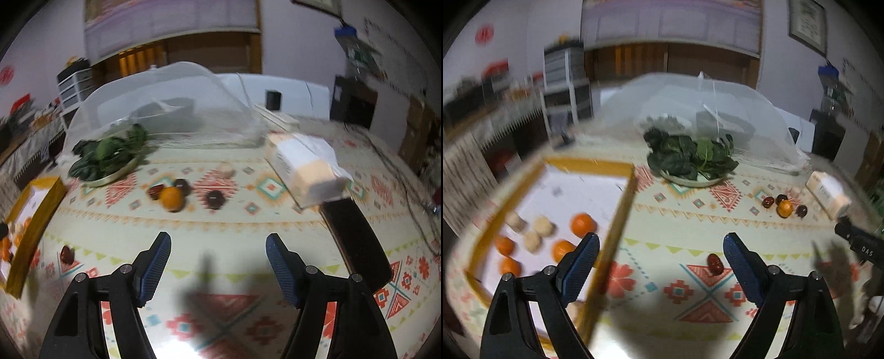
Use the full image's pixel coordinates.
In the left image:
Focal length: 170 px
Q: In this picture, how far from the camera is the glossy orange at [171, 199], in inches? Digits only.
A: 8.8
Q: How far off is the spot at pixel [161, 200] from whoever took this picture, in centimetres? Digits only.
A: 22.8
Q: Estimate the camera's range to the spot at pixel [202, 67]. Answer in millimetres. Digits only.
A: 340
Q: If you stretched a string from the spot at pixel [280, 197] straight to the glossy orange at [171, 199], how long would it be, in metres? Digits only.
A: 0.163
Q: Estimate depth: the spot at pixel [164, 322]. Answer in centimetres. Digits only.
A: 13.0
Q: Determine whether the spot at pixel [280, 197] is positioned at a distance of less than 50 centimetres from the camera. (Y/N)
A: Y
